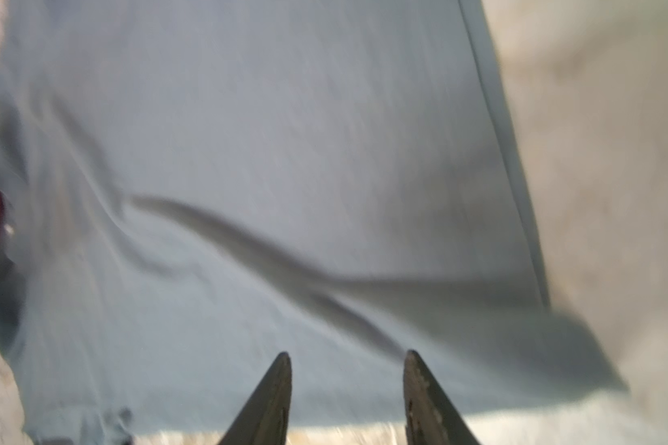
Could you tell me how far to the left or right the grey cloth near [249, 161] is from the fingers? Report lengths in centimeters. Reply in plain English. It's 6.8 centimeters left.
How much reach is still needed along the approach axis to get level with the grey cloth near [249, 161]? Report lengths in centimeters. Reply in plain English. 13.0 centimeters from the fingertips.
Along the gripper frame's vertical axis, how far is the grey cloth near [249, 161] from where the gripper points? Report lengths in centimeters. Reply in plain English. Move 2.8 centimeters up.
